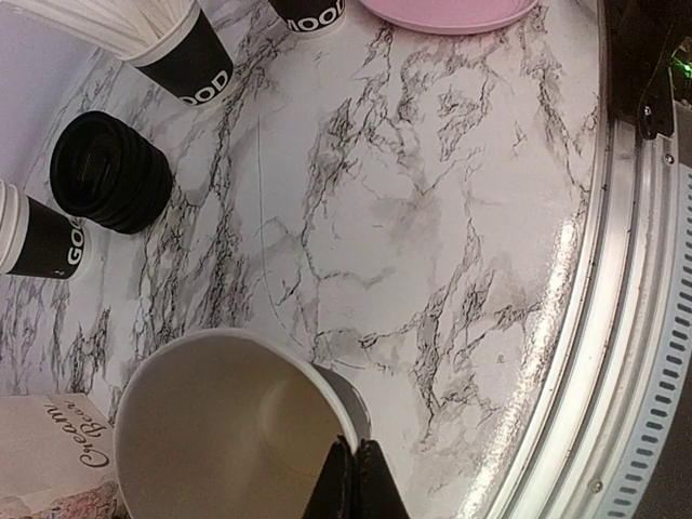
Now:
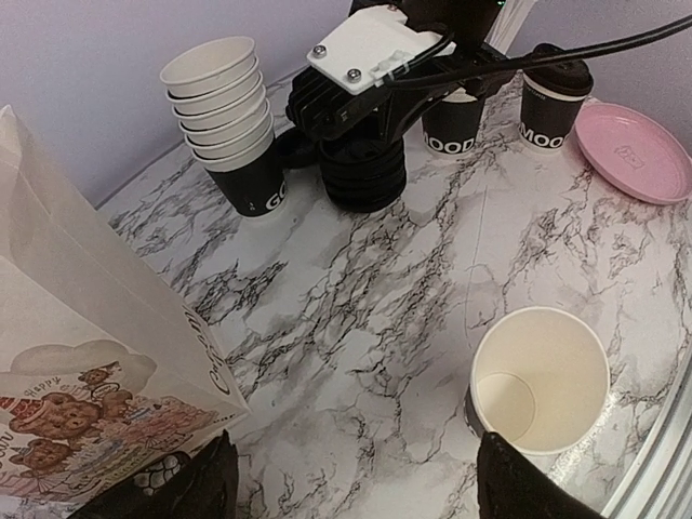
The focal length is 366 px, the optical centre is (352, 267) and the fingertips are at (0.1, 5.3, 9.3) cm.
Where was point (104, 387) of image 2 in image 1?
out of view
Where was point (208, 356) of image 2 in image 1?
[77, 441]
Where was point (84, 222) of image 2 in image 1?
out of view
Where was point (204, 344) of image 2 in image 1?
[72, 430]
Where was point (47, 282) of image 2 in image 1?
out of view
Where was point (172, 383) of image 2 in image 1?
[44, 496]
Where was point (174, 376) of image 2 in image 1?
[40, 494]
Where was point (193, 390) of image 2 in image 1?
[67, 489]
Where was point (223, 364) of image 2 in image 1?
[104, 431]
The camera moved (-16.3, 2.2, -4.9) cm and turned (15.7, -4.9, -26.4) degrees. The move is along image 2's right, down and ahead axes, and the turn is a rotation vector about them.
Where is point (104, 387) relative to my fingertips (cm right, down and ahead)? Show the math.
Match in image 1: out of view, so can't triangulate
Depth by eye ≈ 16.4 cm
Right of the camera ≈ -13.9 cm
Down from the camera ≈ 6.7 cm
Offset = (right, down, depth) - fingertips = (-13.9, 6.7, 16.4) - (0.1, 5.3, 9.3) = (-14.0, 1.4, 7.1) cm
Between the fingers? no
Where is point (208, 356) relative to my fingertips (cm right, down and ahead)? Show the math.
Match in image 1: (77, 441)
Lens distortion: too large to triangulate
Depth by eye ≈ 26.7 cm
Right of the camera ≈ -11.4 cm
Down from the camera ≈ 7.0 cm
Offset = (right, down, depth) - fingertips = (-11.4, 7.0, 26.7) - (0.1, 5.3, 9.3) = (-11.5, 1.7, 17.4) cm
Between the fingers? no
